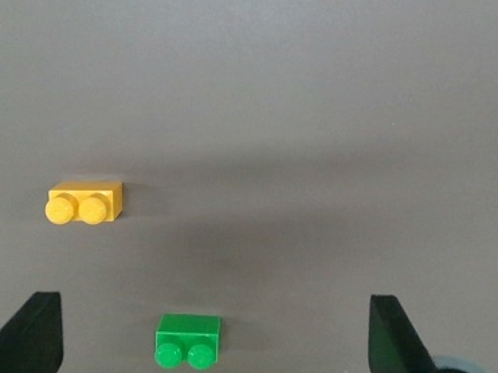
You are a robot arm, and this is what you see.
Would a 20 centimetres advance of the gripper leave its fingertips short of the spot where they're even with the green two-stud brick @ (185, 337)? Yes
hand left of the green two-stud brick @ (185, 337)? No
